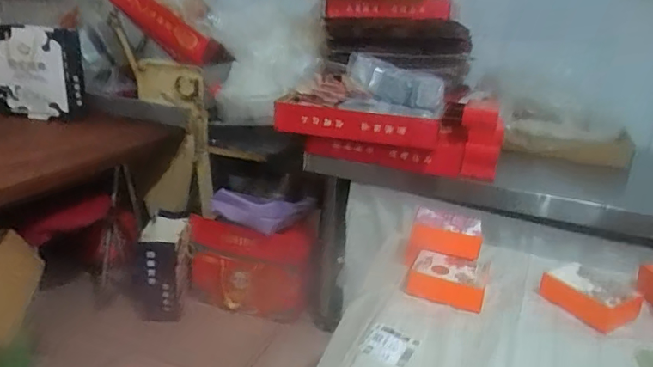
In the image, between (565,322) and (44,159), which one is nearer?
(565,322)

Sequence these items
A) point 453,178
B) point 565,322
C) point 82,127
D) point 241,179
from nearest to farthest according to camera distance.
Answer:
1. point 565,322
2. point 453,178
3. point 82,127
4. point 241,179

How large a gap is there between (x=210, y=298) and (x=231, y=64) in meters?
1.08

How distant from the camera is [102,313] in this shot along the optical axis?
197.8 cm

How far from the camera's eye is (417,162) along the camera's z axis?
58.22 inches

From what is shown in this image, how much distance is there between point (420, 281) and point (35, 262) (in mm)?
1205

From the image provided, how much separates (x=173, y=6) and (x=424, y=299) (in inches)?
78.35

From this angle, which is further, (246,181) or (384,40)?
(246,181)

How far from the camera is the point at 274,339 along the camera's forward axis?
1913 millimetres

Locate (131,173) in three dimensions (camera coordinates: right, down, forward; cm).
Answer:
(-77.8, -4.1, 198.7)

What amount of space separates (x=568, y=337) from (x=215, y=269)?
1400 mm

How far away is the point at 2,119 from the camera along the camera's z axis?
199.9cm

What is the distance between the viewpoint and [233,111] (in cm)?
210.0

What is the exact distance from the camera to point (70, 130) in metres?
2.01

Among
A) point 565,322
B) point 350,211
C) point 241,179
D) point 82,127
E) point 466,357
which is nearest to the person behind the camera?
point 466,357

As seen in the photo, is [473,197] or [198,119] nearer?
[473,197]

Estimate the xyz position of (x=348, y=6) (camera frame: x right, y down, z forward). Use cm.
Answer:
(9.0, -72.5, 202.8)

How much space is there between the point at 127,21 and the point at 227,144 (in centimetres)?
70.5

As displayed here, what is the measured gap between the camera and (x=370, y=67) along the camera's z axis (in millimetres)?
1505

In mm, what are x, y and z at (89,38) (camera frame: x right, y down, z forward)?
(-1158, -710, 2443)

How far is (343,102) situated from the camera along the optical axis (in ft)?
4.91

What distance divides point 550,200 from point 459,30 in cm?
73.3

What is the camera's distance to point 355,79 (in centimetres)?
160.4
